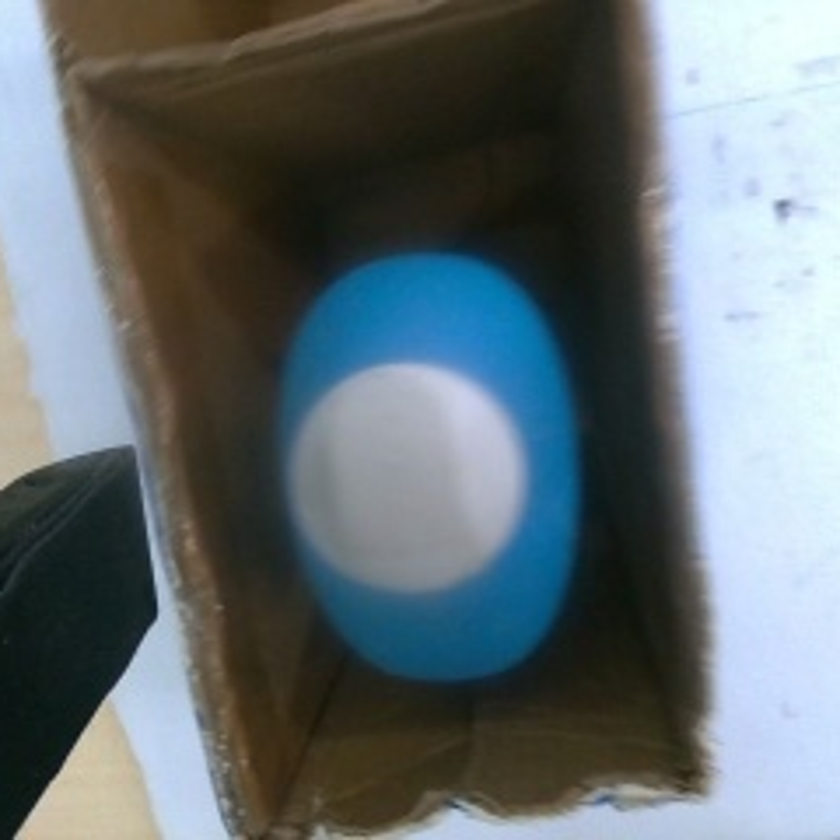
Suppose the picture is shown in a mirror. Does the box at (253, 183) then appear on the right? -> yes
With the gripper at the image centre, which of its sides is less likely to bump the box at (253, 183), left or right? -> right
